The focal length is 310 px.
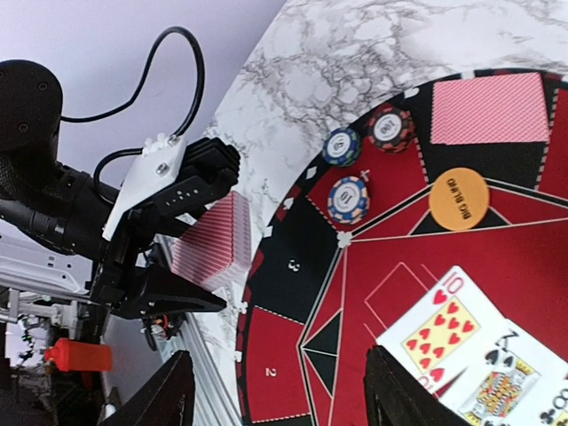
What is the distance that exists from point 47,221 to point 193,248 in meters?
0.114

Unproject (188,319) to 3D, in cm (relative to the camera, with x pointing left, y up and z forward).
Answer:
(13.5, -16.7, 43.6)

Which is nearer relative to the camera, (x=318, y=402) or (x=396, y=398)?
(x=396, y=398)

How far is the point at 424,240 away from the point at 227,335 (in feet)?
0.857

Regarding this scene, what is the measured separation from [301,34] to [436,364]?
0.460 m

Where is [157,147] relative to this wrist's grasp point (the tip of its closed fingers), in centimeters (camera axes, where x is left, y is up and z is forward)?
(7.2, 8.9, 7.7)

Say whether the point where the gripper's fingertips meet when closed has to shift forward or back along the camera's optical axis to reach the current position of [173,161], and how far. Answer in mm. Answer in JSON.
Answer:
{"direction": "forward", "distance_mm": 60}

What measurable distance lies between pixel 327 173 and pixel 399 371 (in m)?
0.251

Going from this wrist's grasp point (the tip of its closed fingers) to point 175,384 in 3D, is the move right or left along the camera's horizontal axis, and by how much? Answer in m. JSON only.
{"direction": "left", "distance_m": 0.030}

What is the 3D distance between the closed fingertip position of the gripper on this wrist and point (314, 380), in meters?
0.192

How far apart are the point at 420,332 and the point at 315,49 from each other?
372 mm

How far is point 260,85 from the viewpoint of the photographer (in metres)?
0.463

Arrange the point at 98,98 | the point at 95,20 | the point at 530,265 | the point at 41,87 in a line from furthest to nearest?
1. the point at 98,98
2. the point at 95,20
3. the point at 530,265
4. the point at 41,87

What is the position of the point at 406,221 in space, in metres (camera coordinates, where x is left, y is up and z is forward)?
(-0.105, -0.009, 0.234)

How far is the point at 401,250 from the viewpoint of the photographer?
0.231 m

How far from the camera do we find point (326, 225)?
29.4 centimetres

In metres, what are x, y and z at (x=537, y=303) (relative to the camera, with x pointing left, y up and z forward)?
(-0.170, -0.060, 0.144)

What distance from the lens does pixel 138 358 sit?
544 millimetres

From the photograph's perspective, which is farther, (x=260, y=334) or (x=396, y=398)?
(x=260, y=334)

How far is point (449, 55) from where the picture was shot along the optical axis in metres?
0.236

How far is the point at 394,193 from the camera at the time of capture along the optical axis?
0.818 ft

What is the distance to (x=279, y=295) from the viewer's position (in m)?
0.314

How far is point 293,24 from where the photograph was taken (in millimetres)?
448

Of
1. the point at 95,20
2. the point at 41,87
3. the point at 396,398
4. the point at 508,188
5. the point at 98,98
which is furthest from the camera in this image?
the point at 98,98

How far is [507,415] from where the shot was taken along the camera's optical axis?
131 millimetres

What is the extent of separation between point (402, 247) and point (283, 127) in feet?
0.749
